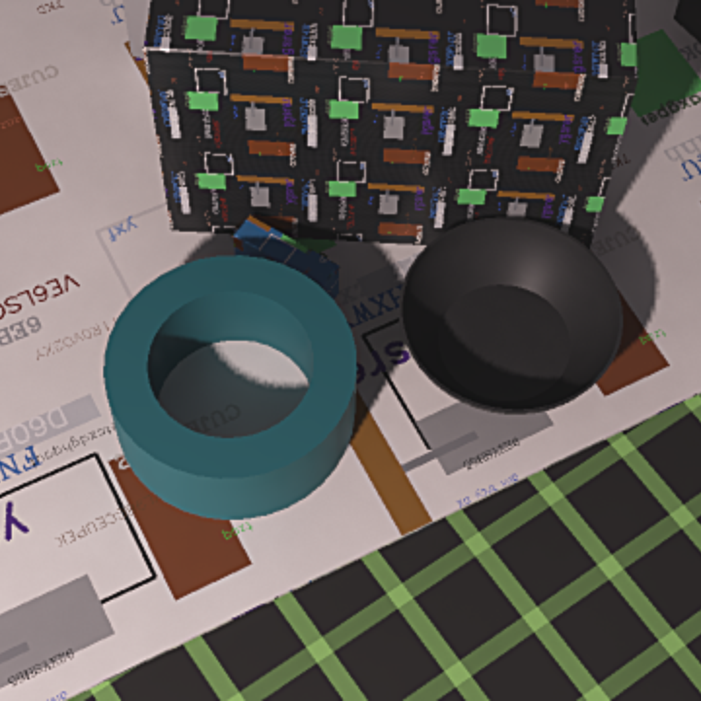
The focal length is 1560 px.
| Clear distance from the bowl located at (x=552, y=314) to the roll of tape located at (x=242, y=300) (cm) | 2.5 |
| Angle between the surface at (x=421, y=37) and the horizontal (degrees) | 0 |
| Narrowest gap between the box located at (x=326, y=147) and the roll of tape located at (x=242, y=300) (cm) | 4.1 |
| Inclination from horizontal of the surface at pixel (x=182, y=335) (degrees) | 90 |
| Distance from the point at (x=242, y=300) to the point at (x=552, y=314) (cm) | 15.7 |
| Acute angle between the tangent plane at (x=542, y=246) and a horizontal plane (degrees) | 60 |
